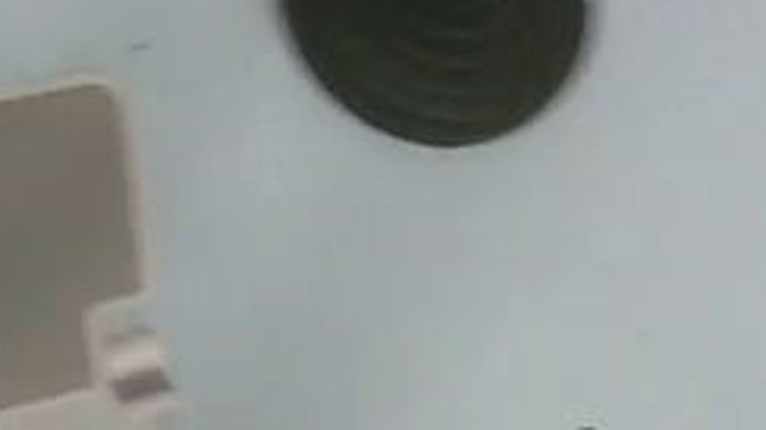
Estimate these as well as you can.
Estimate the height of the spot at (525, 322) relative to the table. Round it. It's 0 cm up.
